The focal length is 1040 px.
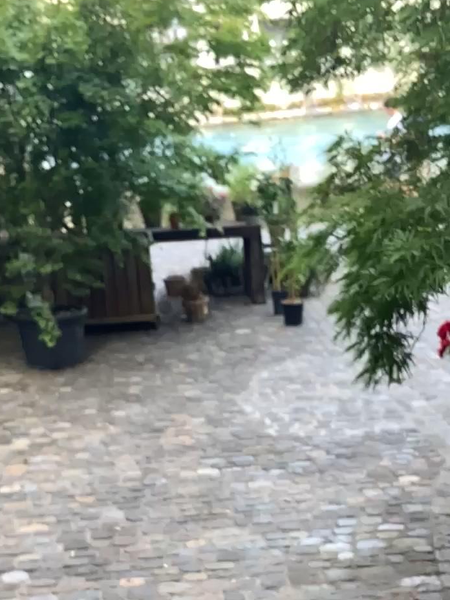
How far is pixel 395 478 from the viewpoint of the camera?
480 centimetres

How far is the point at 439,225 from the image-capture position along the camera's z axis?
2526 mm

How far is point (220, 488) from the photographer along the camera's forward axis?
4828 mm

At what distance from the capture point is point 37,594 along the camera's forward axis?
12.3 feet

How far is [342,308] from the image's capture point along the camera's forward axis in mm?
2641

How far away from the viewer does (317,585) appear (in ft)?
12.2
